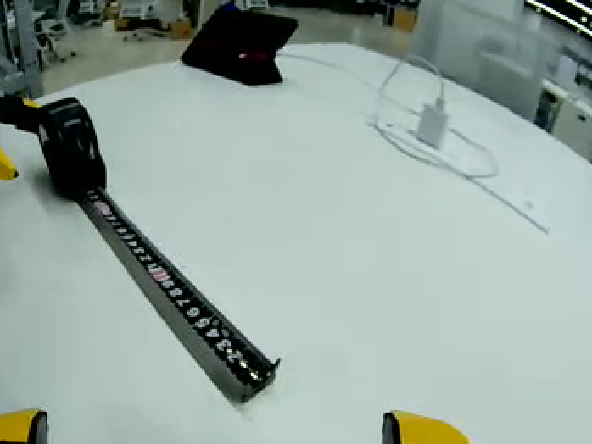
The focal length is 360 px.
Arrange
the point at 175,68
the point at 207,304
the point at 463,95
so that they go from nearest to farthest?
1. the point at 207,304
2. the point at 175,68
3. the point at 463,95

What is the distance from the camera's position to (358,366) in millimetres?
213

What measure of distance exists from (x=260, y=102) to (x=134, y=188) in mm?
261

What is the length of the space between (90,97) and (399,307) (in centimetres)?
51.1

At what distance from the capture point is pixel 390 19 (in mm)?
4768

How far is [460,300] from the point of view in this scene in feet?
0.899

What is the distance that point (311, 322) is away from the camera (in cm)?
23.3

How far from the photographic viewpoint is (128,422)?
0.155 meters

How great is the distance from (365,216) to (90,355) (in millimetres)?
257

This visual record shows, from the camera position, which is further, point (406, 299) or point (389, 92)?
point (389, 92)

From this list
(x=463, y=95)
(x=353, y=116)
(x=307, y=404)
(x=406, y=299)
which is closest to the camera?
(x=307, y=404)

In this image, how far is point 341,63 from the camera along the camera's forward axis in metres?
0.773

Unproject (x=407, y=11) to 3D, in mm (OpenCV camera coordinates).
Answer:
(1823, -3077, 4509)

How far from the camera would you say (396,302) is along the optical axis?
26.0 centimetres

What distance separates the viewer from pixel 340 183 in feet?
1.208

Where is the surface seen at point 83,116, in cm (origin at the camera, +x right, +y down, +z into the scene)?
(-18.1, -9.7, 26.6)

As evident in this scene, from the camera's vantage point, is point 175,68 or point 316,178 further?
point 175,68

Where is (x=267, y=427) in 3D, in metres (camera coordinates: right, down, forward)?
(-0.011, 0.112, 0.173)

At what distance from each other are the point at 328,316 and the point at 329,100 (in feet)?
1.334

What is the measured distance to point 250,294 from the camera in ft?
0.793

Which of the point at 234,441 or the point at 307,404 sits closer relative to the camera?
the point at 234,441

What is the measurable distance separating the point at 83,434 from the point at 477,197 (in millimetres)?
456

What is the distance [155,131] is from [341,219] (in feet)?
0.798
